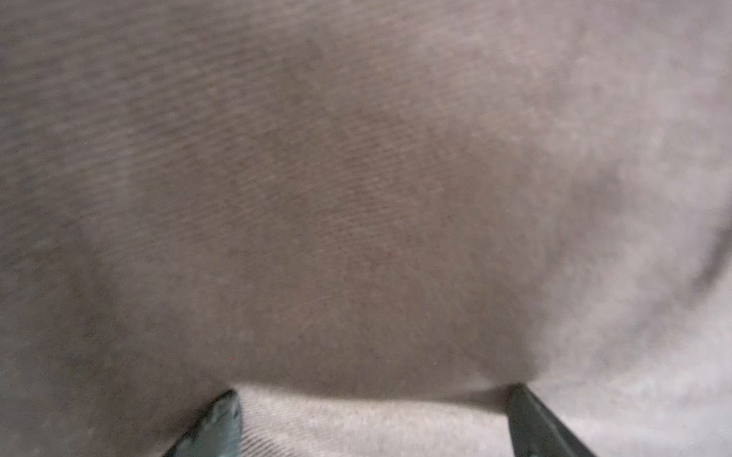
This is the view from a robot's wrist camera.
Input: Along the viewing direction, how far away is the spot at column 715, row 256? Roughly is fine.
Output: approx. 8 centimeters
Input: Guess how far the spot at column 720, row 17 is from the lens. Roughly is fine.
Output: approx. 6 centimeters
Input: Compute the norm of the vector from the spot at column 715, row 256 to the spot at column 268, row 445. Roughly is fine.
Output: approx. 13 centimeters
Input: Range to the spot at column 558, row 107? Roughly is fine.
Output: approx. 6 centimeters
